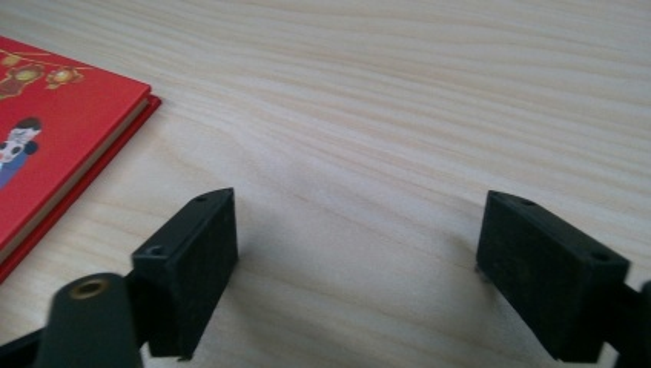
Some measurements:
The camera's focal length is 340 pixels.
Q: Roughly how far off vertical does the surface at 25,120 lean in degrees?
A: ~90 degrees
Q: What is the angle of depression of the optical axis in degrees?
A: ~61 degrees
